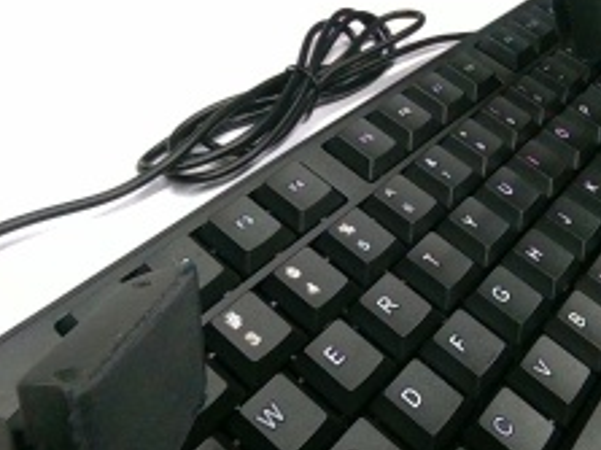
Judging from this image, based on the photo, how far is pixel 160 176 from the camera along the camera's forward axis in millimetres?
186

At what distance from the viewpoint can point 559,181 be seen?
175mm

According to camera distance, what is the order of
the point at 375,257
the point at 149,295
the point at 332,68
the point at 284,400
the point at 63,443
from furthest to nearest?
1. the point at 332,68
2. the point at 375,257
3. the point at 284,400
4. the point at 149,295
5. the point at 63,443

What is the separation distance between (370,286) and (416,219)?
0.024 metres

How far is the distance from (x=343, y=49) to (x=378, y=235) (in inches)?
4.51

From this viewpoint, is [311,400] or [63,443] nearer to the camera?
[63,443]

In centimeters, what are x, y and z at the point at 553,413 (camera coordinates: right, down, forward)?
(5.7, 4.3, 12.4)

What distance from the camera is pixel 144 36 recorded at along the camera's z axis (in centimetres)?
23.5

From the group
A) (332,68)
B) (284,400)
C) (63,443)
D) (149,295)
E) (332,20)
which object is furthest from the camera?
(332,20)

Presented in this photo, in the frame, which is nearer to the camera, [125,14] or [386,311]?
[386,311]

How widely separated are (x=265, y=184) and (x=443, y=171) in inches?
2.05

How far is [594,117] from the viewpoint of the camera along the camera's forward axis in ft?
0.639

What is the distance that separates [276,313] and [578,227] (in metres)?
0.092

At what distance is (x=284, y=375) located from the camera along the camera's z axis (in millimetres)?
125

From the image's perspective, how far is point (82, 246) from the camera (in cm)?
16.7

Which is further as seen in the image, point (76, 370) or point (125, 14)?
point (125, 14)

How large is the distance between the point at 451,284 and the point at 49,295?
102 millimetres

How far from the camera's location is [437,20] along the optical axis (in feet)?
0.851

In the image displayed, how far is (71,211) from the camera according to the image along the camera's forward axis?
0.165 meters

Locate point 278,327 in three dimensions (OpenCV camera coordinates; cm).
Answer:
(-0.4, 2.3, 13.1)

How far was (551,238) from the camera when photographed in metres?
0.159

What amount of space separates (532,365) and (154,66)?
6.58 inches

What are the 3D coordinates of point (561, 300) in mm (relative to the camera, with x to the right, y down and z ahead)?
(70, 20, 149)
